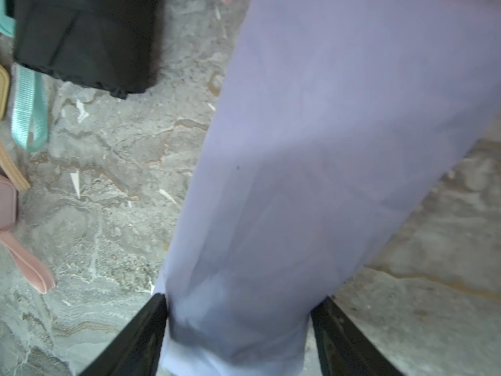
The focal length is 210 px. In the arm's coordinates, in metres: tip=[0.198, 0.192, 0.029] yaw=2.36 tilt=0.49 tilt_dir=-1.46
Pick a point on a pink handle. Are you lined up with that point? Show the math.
Pink handle: pixel (36, 272)
Spot straight below the gripper: (257, 278)
Error right in the image ≈ -0.197 m
Error up in the image ≈ -0.035 m, ignoring height (the point only appears above the landing spot because of the viewpoint)
Image right, in the arm's axes = (cos(yaw), sin(yaw)) = (cos(2.36), sin(2.36)) = (-0.710, 0.704)
Image up, in the arm's axes = (-sin(yaw), cos(yaw)) = (-0.704, -0.710)
Move = error right × image right + error up × image up = -0.197 × (-0.710, 0.704) + (-0.035) × (-0.704, -0.710) = (0.165, -0.114) m
Target = tip + move = (0.198, 0.192) + (0.165, -0.114) = (0.363, 0.078) m
Distance to move = √(0.165² + (-0.114)²) = 0.201 m
Lined up (within 0.02 m)? 0.201 ≥ 0.02, so no
